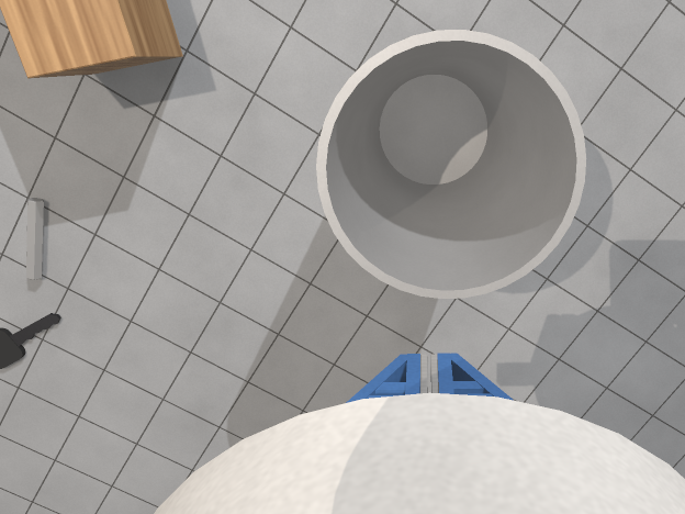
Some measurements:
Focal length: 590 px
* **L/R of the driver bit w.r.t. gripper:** left
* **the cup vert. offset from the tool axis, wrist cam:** 0.8 cm up
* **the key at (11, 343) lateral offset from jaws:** 22.2 cm left
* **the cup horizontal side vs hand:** right
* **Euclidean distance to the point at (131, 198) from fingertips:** 23.6 cm
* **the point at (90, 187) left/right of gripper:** left
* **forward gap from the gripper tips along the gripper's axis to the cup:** 18.5 cm
